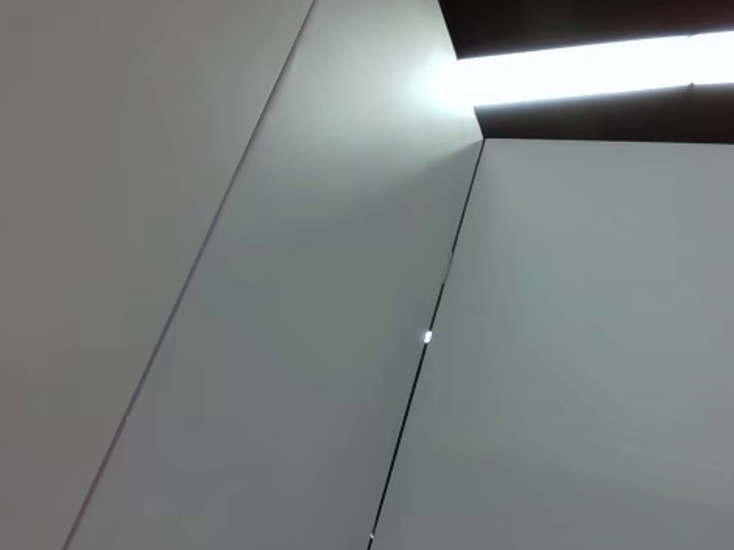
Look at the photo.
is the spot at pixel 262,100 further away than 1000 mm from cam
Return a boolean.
False

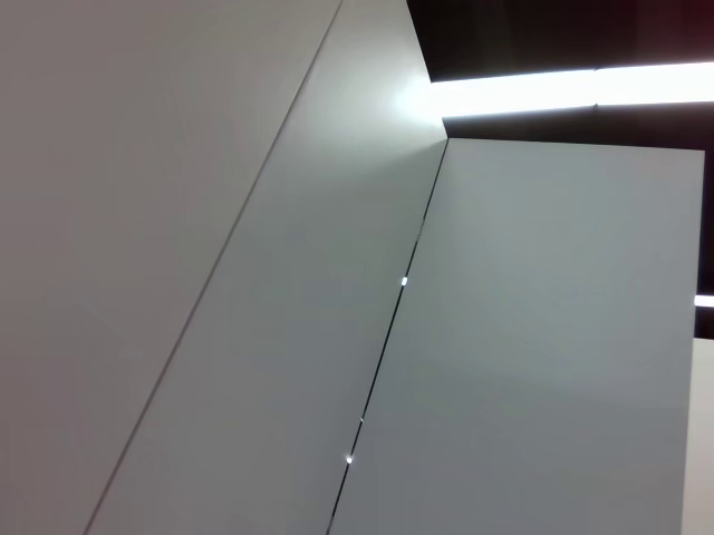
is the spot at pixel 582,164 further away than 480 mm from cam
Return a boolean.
True

